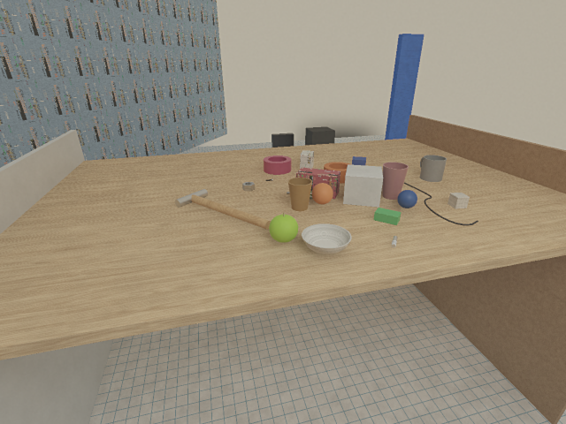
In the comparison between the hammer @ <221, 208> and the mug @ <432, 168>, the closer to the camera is the hammer.
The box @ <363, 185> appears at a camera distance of 94 centimeters.
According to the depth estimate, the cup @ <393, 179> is 98 centimeters from the camera.
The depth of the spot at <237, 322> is 165 centimeters.
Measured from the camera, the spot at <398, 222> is 86 centimeters away.
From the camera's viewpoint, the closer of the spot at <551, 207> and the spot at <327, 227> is the spot at <327, 227>.
